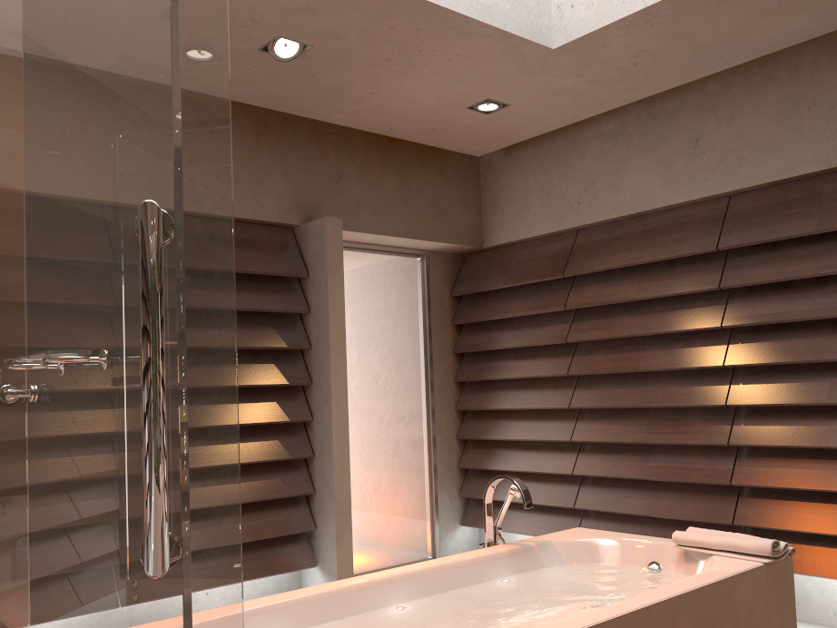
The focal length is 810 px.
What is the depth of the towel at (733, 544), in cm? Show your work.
Opposite edges: (672, 534), (795, 551)
Actual span ≈ 41.6 cm
Span in pixels = √((795 - 672)² + (551 - 534)²) = 124 px
Depth = focal length × actual span / span in pixels = 810 × 41.6 / 124 = 271.7 cm
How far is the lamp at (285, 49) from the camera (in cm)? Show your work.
Opposite edges: (259, 50), (311, 47)
Actual span ≈ 21.2 cm
Span in pixels = √((311 - 259)² + (50 - 47)²) = 52 px
Depth = focal length × actual span / span in pixels = 810 × 21.2 / 52 = 330.2 cm
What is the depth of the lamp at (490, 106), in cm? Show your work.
Opposite edges: (467, 107), (508, 104)
Actual span ≈ 20.9 cm
Span in pixels = √((508 - 467)² + (107 - 104)²) = 41 px
Depth = focal length × actual span / span in pixels = 810 × 20.9 / 41 = 412.9 cm
